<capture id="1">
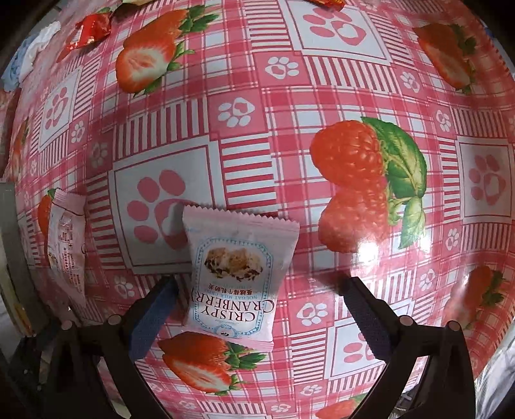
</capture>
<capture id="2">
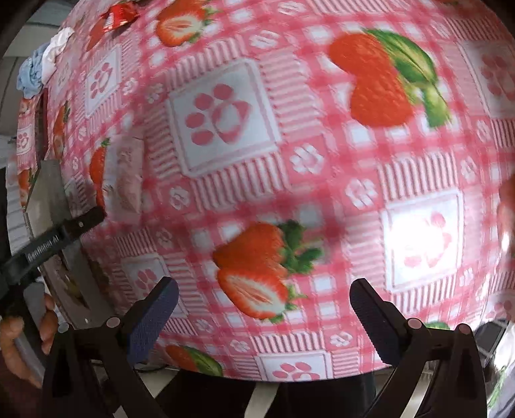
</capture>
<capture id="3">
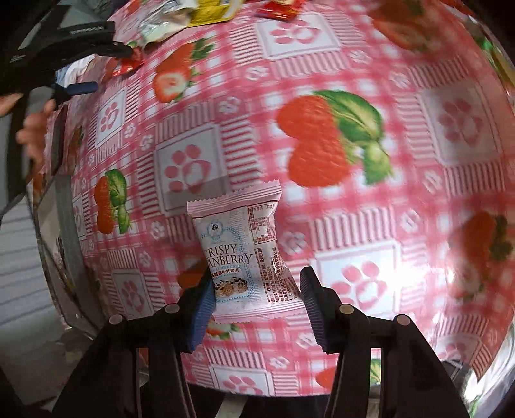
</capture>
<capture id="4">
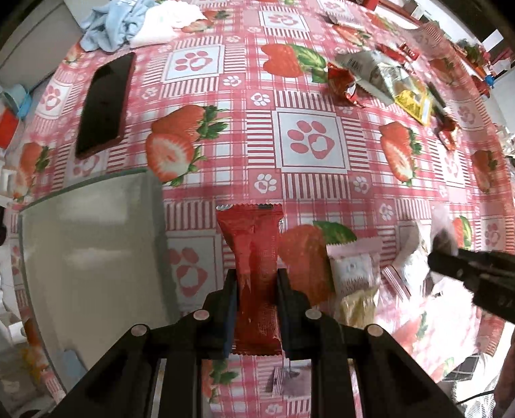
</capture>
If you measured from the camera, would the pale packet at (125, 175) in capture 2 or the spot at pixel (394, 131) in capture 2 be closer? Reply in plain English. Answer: It's the spot at pixel (394, 131) in capture 2.
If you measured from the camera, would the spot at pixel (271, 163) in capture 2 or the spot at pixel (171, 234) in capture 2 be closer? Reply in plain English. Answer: The spot at pixel (271, 163) in capture 2 is closest.
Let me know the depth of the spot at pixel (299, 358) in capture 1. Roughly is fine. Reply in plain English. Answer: Maybe 5 inches.
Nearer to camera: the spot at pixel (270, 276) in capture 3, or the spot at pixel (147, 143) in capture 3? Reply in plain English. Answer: The closer one is the spot at pixel (270, 276) in capture 3.
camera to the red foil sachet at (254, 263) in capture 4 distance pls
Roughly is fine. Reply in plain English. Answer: Roughly 4 inches.
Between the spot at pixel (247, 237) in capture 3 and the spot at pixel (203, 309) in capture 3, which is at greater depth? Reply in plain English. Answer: The spot at pixel (247, 237) in capture 3 is further away.
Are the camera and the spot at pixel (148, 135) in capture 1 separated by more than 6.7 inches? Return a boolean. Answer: false
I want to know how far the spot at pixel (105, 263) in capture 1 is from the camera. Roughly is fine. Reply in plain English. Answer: About 5 inches.
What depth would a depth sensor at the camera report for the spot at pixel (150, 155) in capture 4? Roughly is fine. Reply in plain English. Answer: It's 7 inches away.
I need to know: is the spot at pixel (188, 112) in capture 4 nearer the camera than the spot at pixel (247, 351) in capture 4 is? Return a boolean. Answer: false
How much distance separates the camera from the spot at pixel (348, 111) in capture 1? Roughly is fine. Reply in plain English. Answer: Around 4 inches.
